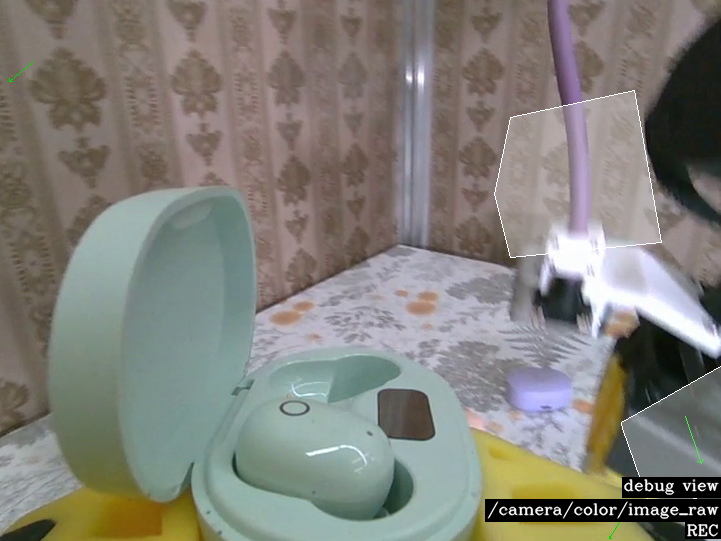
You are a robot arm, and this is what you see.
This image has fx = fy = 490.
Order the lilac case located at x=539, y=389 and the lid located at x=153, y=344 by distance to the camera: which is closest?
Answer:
The lid.
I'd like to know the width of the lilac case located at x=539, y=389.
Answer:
5.6 cm.
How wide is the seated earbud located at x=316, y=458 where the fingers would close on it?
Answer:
1.3 cm.
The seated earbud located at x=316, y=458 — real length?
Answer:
2.1 cm.
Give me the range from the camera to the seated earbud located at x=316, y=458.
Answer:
6.0 cm.
